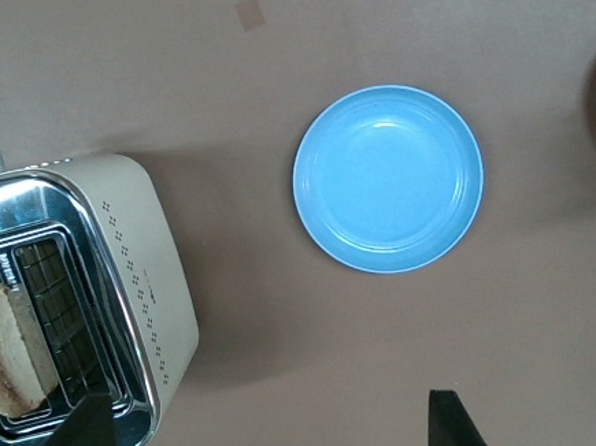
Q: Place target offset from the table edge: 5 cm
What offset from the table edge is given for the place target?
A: The given offset is 5 cm.
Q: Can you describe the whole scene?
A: A plate and a toaster sit on a plain brownish-grey surface, seen from above. The toaster, cream with a shiny metal top, is partly cut off at the left and holds some bread. Two dark gripper fingers show at the bottom edge.
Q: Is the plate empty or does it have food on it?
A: The plate is empty.
Q: Next, the distance between pixel (473, 376) and pixel (185, 170).
A: 15.9 in
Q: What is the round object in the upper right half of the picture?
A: A blue plate.
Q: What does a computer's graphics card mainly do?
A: It mainly produces the images that are shown on the screen.
